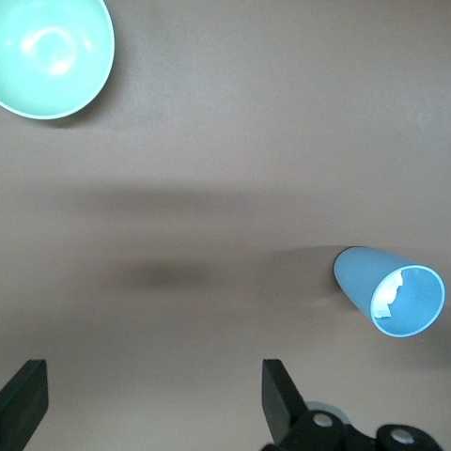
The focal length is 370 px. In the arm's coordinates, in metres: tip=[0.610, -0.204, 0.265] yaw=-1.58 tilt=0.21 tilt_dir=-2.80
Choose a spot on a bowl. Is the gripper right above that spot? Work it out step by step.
Bowl: pixel (38, 55)
Going straight down, the gripper lands at: (152, 219)
Gap right in the picture ~ -0.107 m
Gap up in the picture ~ 0.175 m
Picture right, in the arm's axes = (cos(yaw), sin(yaw)) = (cos(-1.58), sin(-1.58)) = (-0.009, -1.000)
Picture up, in the arm's axes = (-sin(yaw), cos(yaw)) = (1.000, -0.009)
Move = gap right * picture right + gap up * picture up = -0.107 * (-0.009, -1.000) + 0.175 * (1.000, -0.009) = (0.176, 0.105) m
New position = tip + move = (0.610, -0.204) + (0.176, 0.105) = (0.786, -0.099) m
Length of the move = sqrt(0.176**2 + 0.105**2) = 0.205 m
Lined up (within 0.02 m)? 0.205 >= 0.02, so no
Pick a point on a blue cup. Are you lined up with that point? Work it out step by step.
Blue cup: pixel (397, 291)
Going straight down, the gripper lands at: (152, 219)
Gap right in the picture ~ 0.286 m
Gap up in the picture ~ -0.089 m
Picture right, in the arm's axes = (cos(yaw), sin(yaw)) = (cos(-1.58), sin(-1.58)) = (-0.009, -1.000)
Picture up, in the arm's axes = (-sin(yaw), cos(yaw)) = (1.000, -0.009)
Move = gap right * picture right + gap up * picture up = 0.286 * (-0.009, -1.000) + (-0.089) * (1.000, -0.009) = (-0.092, -0.285) m
New position = tip + move = (0.610, -0.204) + (-0.092, -0.285) = (0.518, -0.489) m
Length of the move = sqrt((-0.092)**2 + (-0.285)**2) = 0.299 m
Lined up (within 0.02 m)? 0.299 >= 0.02, so no
